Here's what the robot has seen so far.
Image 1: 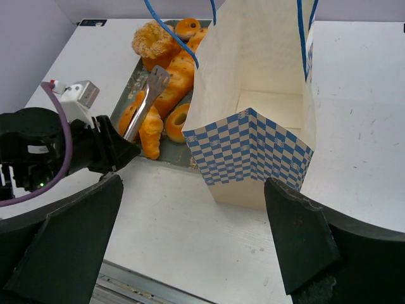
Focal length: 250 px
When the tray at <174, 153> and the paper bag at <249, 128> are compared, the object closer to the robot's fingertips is the paper bag.
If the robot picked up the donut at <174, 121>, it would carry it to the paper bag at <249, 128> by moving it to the right in the frame.
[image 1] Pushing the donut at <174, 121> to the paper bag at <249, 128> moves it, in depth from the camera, closer
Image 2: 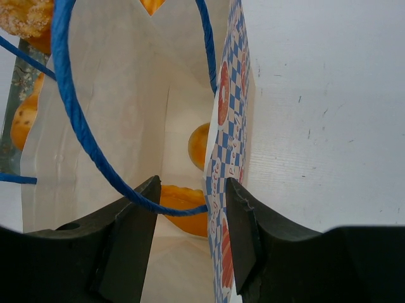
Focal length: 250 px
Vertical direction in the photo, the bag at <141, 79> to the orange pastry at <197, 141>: down.
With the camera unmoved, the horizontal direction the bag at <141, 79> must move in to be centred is right.
